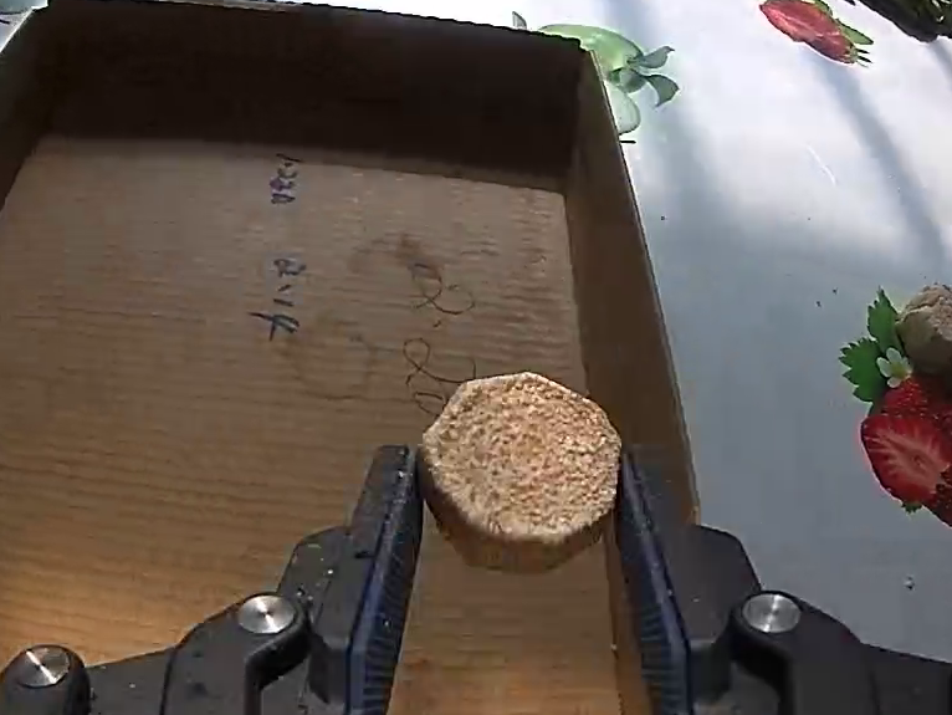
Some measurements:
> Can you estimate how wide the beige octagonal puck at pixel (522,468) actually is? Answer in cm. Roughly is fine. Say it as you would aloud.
Three centimetres
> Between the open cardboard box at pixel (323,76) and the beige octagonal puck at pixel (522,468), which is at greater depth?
The open cardboard box
